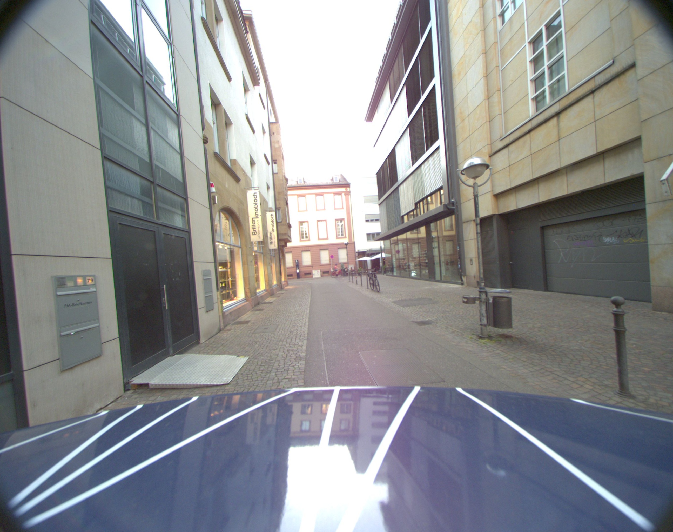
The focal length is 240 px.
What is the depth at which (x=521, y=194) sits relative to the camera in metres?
8.43

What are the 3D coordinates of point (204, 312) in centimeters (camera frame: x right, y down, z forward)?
(-302, 99, 538)

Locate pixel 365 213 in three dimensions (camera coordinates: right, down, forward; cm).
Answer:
(414, -841, 3591)

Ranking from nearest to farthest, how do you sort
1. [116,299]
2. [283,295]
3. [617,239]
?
[116,299] < [617,239] < [283,295]

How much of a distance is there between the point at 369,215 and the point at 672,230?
32188 mm

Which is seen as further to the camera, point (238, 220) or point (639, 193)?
point (238, 220)

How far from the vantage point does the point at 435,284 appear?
14.3 m

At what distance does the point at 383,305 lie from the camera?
31.7ft

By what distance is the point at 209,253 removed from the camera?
5900 mm

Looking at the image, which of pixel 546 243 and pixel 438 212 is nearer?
pixel 546 243

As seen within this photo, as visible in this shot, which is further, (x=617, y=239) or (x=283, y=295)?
(x=283, y=295)

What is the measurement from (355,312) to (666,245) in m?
7.42

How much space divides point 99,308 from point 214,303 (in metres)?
3.14

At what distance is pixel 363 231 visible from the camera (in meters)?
35.9

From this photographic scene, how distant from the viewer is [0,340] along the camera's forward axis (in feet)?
6.45

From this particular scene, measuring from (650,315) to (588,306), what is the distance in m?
1.16

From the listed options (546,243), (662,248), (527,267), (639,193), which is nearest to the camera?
(662,248)

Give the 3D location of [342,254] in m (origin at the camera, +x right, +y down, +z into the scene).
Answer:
(0.74, -2.15, 35.89)

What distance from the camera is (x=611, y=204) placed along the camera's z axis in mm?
6233

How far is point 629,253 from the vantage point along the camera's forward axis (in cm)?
604

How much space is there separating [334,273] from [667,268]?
26831 mm

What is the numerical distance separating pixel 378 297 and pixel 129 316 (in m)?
9.59

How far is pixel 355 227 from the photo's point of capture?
117 feet
